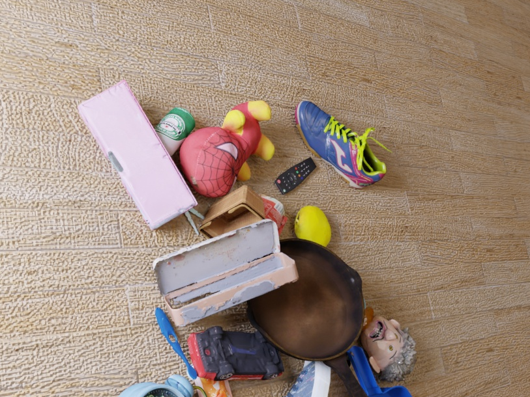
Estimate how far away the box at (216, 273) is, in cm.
95.6
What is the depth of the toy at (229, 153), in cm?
106.4
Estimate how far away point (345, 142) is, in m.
1.229
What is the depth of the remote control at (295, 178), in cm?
121.8
